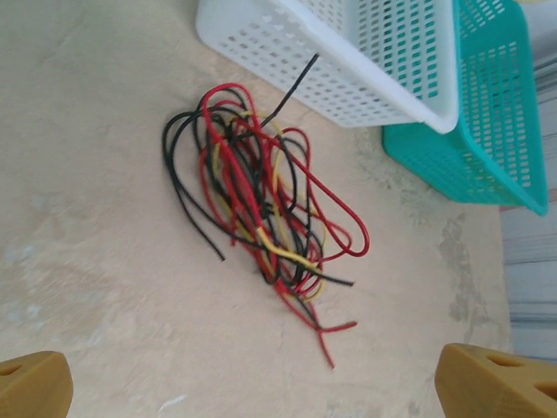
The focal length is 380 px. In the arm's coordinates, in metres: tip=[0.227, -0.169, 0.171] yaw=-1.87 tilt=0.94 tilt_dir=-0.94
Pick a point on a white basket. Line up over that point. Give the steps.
White basket: pixel (356, 77)
Where the gripper would land: (72, 338)
Error right in the picture ≈ 0.147 m
Error up in the picture ≈ 0.184 m
Picture right, in the arm's axes = (cos(yaw), sin(yaw)) = (cos(-1.87), sin(-1.87)) = (-0.295, -0.956)
Picture up, in the arm's axes = (-sin(yaw), cos(yaw)) = (0.956, -0.295)
Move = error right · picture right + error up · picture up = 0.147 · (-0.295, -0.956) + 0.184 · (0.956, -0.295) = (0.133, -0.195) m
New position = tip + move = (0.227, -0.169) + (0.133, -0.195) = (0.360, -0.364) m
Length of the move = √(0.133² + (-0.195)²) = 0.236 m
Already lined up (within 0.02 m)? 0.236 ≥ 0.02, so no
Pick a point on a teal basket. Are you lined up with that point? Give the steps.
Teal basket: pixel (487, 162)
Where the gripper would land: (72, 338)
Error right in the picture ≈ 0.344 m
Error up in the picture ≈ 0.168 m
Picture right, in the arm's axes = (cos(yaw), sin(yaw)) = (cos(-1.87), sin(-1.87)) = (-0.295, -0.956)
Picture up, in the arm's axes = (-sin(yaw), cos(yaw)) = (0.956, -0.295)
Move = error right · picture right + error up · picture up = 0.344 · (-0.295, -0.956) + 0.168 · (0.956, -0.295) = (0.059, -0.378) m
New position = tip + move = (0.227, -0.169) + (0.059, -0.378) = (0.286, -0.547) m
Length of the move = √(0.059² + (-0.378)²) = 0.383 m
Lined up (within 0.02 m)? 0.383 ≥ 0.02, so no
